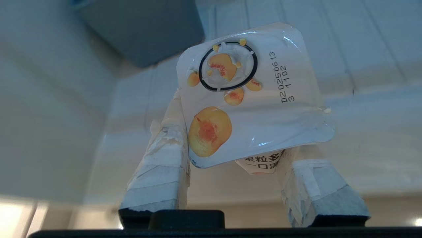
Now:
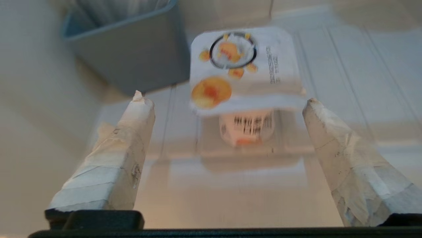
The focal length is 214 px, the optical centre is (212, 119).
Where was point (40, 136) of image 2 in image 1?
[61, 107]
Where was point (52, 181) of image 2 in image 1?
[78, 151]
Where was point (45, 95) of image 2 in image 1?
[61, 66]
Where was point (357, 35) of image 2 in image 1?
out of view
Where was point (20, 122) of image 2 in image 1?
[41, 92]
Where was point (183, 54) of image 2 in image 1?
[192, 14]
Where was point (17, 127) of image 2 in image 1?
[38, 97]
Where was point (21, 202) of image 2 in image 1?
[52, 169]
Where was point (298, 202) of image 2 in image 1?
[325, 151]
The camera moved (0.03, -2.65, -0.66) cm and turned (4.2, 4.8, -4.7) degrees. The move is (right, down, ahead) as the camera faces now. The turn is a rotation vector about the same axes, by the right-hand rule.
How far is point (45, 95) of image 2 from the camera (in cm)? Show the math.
Match in image 1: (61, 66)
Lens distortion: small
With the camera's turn undone = (61, 66) rotated by (-4.2, -4.8, 4.7) degrees = (40, 66)
Disparity in y = 66 - 95 = -29 px
Pixels from centre = 66 - 119 = -53 px
Depth = (focal length * move down - pixels from centre * move ahead) / disparity = (214 * (-2.65) - (-53) * (-0.66)) / (-29) = (-567.1 - 34.98) / (-29) = -602.08 / (-29) = 20.8 cm
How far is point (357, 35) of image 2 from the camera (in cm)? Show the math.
Match in image 1: out of view, so can't triangulate
Depth: about 27.0 cm
